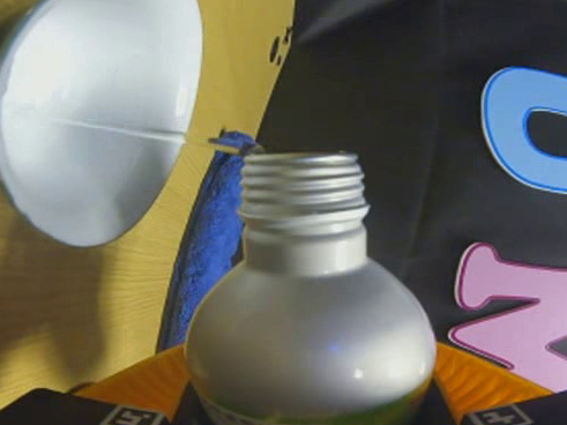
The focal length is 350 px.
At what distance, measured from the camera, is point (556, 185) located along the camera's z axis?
378 mm

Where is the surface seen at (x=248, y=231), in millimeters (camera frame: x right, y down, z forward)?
(-9, 6, 90)

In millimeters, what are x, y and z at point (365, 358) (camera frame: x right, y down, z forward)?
(19, 39, 75)

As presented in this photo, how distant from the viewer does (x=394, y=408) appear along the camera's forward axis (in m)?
0.076

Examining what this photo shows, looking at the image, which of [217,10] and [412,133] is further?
[412,133]

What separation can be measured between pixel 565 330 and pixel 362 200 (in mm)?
502

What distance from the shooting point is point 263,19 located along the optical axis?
330mm

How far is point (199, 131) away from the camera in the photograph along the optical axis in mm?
273

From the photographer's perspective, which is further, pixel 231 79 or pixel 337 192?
pixel 231 79

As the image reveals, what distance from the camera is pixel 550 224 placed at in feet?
1.251

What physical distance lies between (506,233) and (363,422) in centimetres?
42.9

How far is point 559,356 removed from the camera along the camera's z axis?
336 mm

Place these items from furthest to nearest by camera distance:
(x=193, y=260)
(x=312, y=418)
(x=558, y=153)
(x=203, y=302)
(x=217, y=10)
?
(x=558, y=153) → (x=193, y=260) → (x=217, y=10) → (x=203, y=302) → (x=312, y=418)

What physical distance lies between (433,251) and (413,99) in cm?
25.3

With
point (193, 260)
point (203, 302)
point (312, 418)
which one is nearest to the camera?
point (312, 418)

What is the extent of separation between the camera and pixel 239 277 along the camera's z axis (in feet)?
0.303

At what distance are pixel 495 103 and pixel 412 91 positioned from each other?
130 mm

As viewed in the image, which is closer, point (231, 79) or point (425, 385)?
point (425, 385)

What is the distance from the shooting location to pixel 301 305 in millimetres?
81

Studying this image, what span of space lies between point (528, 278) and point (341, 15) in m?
0.612

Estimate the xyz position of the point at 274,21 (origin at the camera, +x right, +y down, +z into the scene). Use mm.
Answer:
(-17, -273, 375)

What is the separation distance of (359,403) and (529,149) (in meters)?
0.484

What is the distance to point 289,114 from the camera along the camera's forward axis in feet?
1.723
